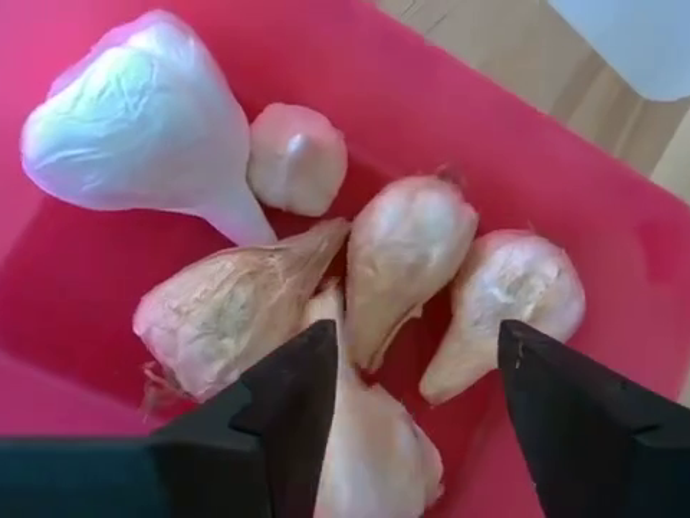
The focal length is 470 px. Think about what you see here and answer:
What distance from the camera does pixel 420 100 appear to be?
0.12 m

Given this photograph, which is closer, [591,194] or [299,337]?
[299,337]

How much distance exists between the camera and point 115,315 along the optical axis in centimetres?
14.9

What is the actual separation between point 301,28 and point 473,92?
1.81 inches

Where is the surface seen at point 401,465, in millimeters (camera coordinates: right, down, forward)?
(16, 57, 127)

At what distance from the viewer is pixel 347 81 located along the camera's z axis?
12.9 centimetres

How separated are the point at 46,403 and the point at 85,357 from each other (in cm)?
1.7

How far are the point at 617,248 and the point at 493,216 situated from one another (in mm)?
38

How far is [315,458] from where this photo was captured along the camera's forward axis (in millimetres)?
83

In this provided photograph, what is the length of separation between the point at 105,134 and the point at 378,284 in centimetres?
7.9

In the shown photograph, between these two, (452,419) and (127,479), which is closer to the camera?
(127,479)

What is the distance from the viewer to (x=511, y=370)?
93 millimetres

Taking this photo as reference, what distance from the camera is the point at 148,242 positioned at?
0.498ft

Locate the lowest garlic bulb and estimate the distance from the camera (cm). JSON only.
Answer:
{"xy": [351, 433], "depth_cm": 12.4}

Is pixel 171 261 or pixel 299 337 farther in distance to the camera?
pixel 171 261

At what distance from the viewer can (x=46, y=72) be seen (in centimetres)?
15.3

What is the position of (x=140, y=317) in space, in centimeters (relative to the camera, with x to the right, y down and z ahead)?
(-5.1, 1.5, 12.1)

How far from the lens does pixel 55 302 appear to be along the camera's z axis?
14.6cm
